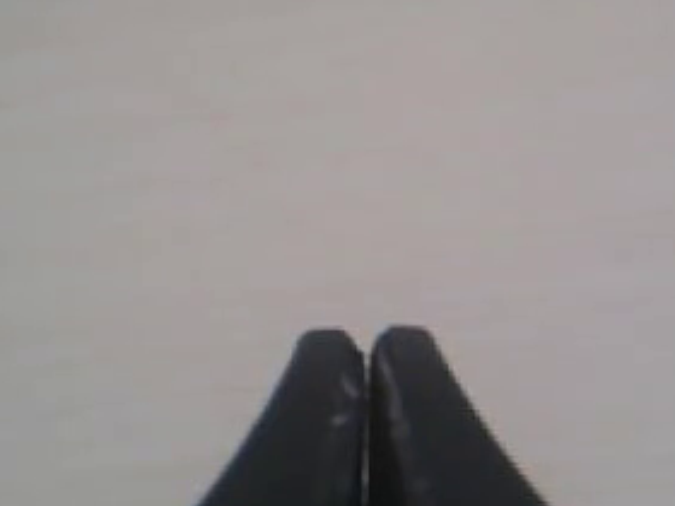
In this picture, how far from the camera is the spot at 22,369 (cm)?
39.2 centimeters
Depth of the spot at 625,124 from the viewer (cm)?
44.6 centimeters
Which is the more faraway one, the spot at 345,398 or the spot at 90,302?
the spot at 90,302
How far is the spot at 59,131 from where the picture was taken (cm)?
49.2 centimeters
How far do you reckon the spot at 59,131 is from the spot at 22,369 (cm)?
13.3 centimeters
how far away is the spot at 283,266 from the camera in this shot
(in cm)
41.2 centimeters
